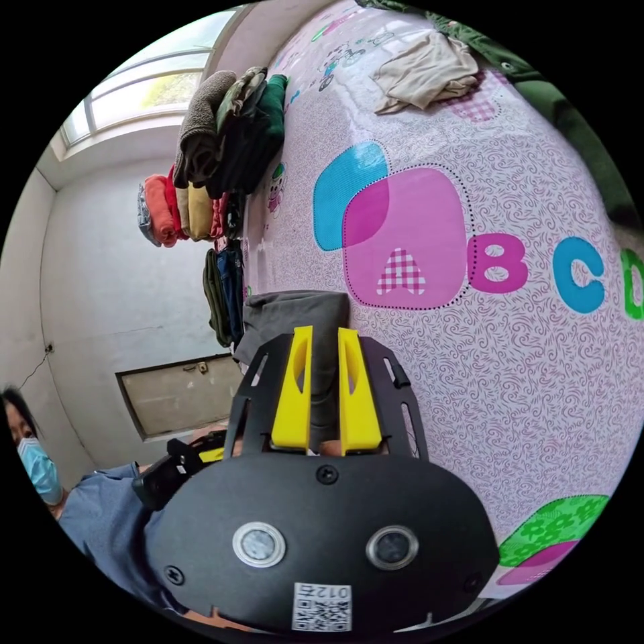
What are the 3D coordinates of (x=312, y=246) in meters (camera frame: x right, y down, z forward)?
(-0.019, -0.127, 0.280)

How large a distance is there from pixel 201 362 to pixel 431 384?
237.5 centimetres

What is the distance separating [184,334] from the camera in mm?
1736

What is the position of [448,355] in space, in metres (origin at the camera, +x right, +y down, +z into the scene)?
(0.103, 0.024, 0.136)

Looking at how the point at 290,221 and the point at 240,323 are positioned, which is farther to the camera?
the point at 240,323

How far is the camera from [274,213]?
39.2 centimetres

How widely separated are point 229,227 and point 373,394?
88.5cm

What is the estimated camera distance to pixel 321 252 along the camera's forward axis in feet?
0.862

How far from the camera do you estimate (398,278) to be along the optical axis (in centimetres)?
16.8

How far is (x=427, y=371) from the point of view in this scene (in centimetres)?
15.3

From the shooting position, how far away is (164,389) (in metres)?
1.691

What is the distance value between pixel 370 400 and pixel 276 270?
39.4cm

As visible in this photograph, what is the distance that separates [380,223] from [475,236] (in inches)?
3.84

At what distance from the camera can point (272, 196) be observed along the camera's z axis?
1.313ft

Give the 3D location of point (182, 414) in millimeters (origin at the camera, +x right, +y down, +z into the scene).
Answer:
(-1788, 1103, 1831)

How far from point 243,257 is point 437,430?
816 millimetres

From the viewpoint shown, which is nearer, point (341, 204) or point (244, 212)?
point (341, 204)

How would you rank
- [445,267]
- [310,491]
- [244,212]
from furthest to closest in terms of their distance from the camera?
[244,212] → [445,267] → [310,491]

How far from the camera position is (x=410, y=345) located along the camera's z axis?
0.166 m

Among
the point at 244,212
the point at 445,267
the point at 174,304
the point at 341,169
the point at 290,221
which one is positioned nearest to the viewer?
the point at 445,267

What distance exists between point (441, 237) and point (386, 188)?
0.081 m

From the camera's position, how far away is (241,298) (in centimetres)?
77.2

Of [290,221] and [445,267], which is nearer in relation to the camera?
[445,267]
